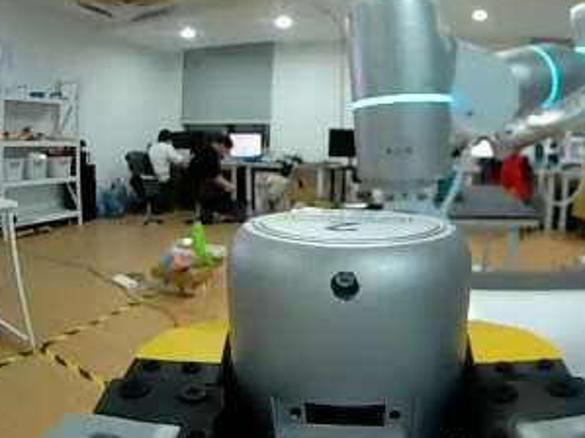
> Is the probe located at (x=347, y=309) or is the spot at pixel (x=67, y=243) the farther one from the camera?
The spot at pixel (x=67, y=243)
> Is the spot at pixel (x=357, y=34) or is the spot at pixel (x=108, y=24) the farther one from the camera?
The spot at pixel (x=108, y=24)
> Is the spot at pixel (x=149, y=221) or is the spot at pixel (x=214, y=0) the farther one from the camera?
The spot at pixel (x=149, y=221)
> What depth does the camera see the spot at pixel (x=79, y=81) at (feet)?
14.3 ft
